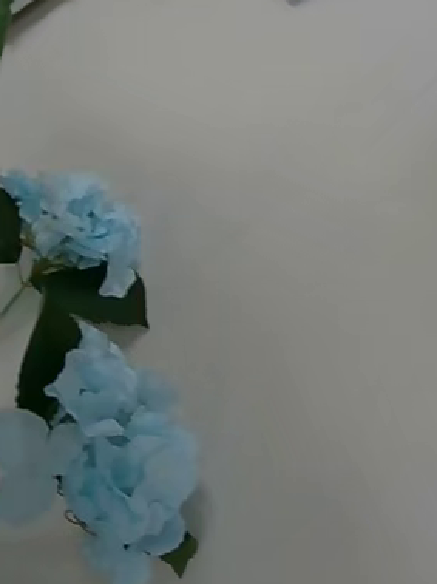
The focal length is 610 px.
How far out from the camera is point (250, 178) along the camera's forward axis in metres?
0.53

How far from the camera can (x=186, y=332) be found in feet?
1.59

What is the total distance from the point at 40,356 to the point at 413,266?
0.26m

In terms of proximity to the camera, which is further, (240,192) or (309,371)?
(240,192)

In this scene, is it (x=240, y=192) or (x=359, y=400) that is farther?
(x=240, y=192)

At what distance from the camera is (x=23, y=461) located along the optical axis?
13.01 inches

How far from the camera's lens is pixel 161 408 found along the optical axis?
0.43m

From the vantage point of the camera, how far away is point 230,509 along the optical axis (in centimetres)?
41.5

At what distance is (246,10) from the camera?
0.63m

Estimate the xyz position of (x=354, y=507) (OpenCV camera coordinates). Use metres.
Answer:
(0.085, 0.135, 0.387)

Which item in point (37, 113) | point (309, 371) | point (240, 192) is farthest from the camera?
point (37, 113)

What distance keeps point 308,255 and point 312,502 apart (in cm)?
18.2

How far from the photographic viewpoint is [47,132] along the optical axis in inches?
26.12

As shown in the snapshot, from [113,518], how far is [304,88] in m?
0.40

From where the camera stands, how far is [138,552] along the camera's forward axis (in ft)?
1.24

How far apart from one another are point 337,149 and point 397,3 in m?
0.17

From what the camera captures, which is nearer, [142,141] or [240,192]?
[240,192]

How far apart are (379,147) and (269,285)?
14.6 centimetres

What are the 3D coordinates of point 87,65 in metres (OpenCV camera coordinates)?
(-0.153, -0.263, 0.690)

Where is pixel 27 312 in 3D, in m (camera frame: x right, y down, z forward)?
(-0.176, 0.019, 0.558)

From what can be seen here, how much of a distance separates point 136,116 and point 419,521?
0.45 m

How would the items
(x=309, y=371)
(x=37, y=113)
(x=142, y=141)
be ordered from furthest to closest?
(x=37, y=113)
(x=142, y=141)
(x=309, y=371)

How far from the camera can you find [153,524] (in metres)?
0.37
